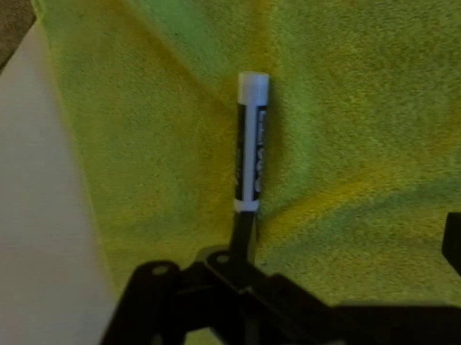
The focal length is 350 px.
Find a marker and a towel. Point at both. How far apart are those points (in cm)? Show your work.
Marker: pixel (254, 80), depth ≈ 21.5 cm
Towel: pixel (386, 67), depth ≈ 20.1 cm
Offset across the image ≈ 7.7 cm
Depth offset = 21.5 − 20.1 = 1.4 cm
Distance = √(offset across the image² + depth offset²) = √(7.7² + 1.4²) = 7.8 cm
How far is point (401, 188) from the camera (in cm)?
22.1
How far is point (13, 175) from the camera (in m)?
0.340
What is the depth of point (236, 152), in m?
0.251
